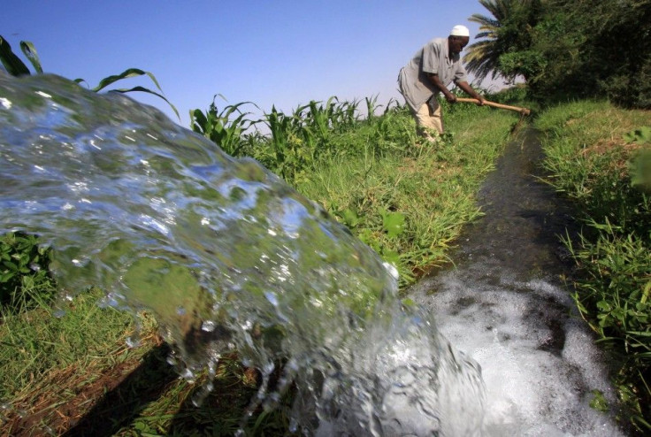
* **est. distance the green leaf at pixel column 149, row 92 to the corn leaf at pixel column 125, row 76:** 16 cm
